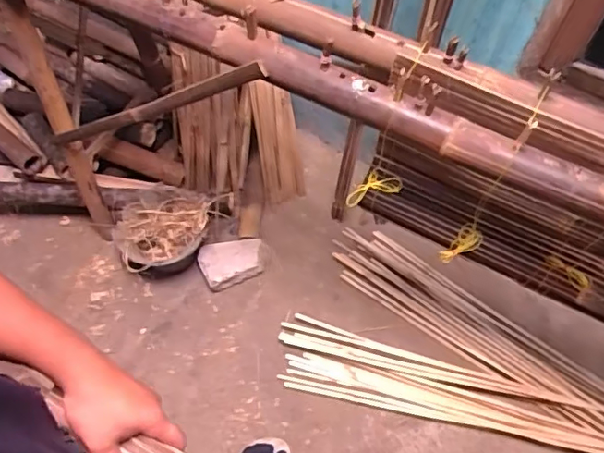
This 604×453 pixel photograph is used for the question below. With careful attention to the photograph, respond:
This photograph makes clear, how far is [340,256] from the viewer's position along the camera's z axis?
5.523 ft

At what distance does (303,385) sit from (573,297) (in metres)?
0.763

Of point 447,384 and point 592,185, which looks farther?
point 447,384

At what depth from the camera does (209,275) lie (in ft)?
5.271

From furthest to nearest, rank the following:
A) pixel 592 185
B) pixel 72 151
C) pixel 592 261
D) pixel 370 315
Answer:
pixel 370 315 > pixel 72 151 > pixel 592 261 > pixel 592 185

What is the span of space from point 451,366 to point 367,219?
1.712 feet

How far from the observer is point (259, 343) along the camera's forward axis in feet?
5.134

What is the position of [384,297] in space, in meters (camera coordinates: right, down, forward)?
(0.244, 0.208, 1.611)

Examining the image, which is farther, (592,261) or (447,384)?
(447,384)

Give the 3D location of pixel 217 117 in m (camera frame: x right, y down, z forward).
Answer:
(-0.229, -0.294, 1.481)

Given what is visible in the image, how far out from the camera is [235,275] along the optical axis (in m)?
1.621

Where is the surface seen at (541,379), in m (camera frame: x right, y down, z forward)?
(0.651, 0.415, 1.485)

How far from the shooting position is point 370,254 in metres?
1.681

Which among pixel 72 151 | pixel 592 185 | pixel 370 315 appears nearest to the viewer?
pixel 592 185

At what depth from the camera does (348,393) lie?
1504 mm

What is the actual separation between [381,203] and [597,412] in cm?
87.7

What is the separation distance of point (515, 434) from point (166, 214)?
1.130 m

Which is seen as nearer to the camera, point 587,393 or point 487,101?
point 487,101

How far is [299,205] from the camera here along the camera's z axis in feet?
5.844

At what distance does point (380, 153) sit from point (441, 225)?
0.615 feet

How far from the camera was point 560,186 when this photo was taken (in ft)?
2.618

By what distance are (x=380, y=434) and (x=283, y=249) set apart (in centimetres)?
62.0

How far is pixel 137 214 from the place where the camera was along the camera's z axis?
63.39 inches
